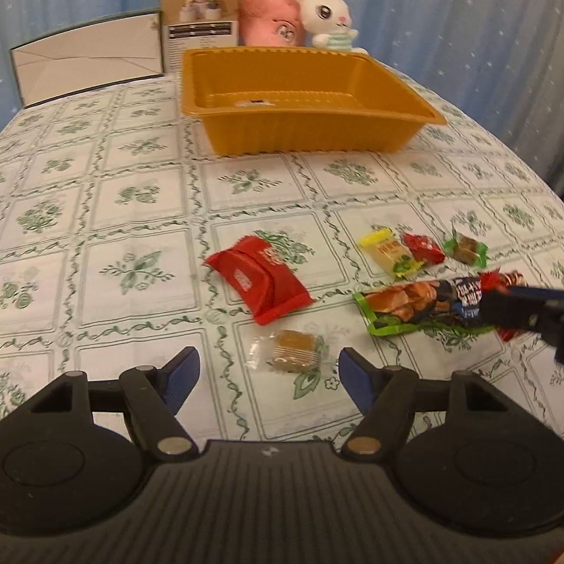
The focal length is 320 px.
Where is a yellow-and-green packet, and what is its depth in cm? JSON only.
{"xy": [391, 256], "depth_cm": 21.6}
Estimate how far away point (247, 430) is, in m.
0.152
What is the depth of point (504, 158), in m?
0.381
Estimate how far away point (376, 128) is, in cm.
28.8
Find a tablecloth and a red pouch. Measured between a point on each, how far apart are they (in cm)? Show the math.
Tablecloth: at (61, 243), depth ≈ 21.7 cm
Red pouch: at (263, 282), depth ≈ 18.1 cm
Offset in the image plane ≈ 16.3 cm
Depth offset = 21.7 − 18.1 = 3.6 cm
Straight-line distance = √(offset in the image plane² + depth offset²) = √(16.3² + 3.6²) = 16.7 cm
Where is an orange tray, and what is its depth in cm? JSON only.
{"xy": [300, 109], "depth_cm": 24.6}
